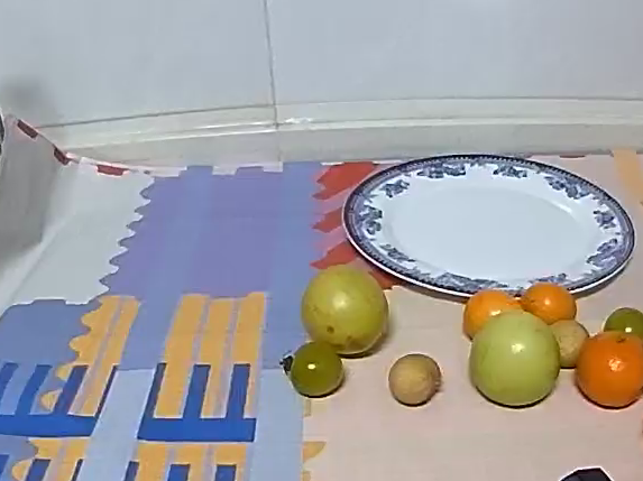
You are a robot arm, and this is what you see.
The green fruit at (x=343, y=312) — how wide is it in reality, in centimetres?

5.0 cm

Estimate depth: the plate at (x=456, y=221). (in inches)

It's 20.1 in away.

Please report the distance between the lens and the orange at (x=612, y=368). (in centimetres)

About 32.0 cm from the camera.

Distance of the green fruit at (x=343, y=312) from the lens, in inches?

Its depth is about 14.6 in.

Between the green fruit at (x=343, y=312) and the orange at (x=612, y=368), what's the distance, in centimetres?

Just about 14.7 cm.

